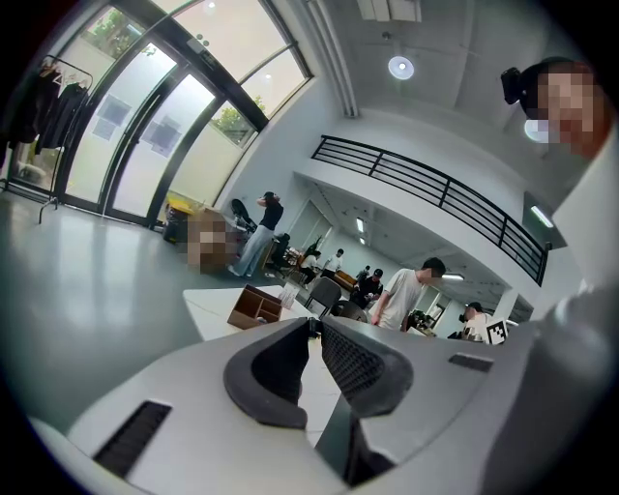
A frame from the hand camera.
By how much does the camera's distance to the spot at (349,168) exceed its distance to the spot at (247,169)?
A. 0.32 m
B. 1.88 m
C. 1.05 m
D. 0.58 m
D. 0.58 m
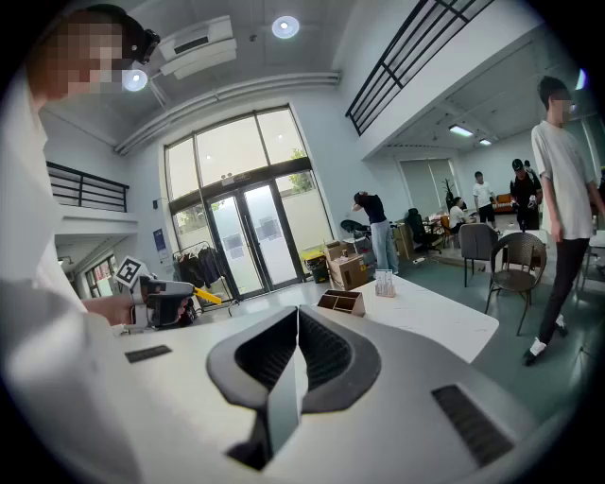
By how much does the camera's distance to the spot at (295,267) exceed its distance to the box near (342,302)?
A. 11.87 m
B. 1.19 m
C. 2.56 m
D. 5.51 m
C. 2.56 m
